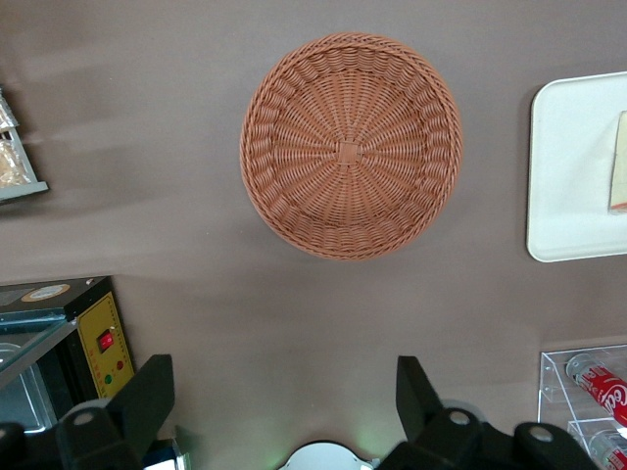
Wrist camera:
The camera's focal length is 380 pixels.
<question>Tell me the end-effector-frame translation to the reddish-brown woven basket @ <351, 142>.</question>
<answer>It's 2.5 inches to the right, 5.0 inches up and 15.7 inches forward in the gripper's frame.</answer>
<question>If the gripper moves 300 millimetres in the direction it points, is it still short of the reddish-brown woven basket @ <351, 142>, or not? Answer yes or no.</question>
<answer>Yes</answer>
